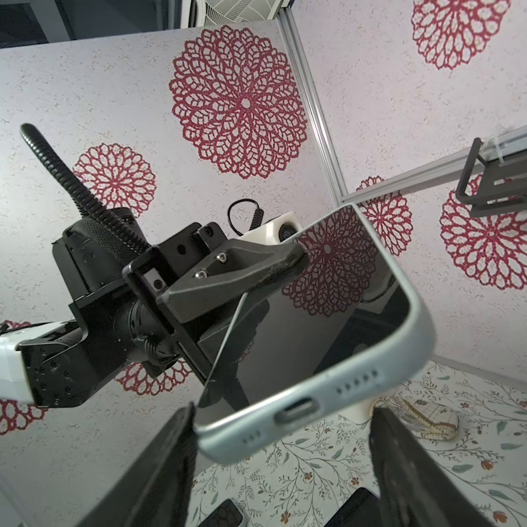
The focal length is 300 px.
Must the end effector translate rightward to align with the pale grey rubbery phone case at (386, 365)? yes
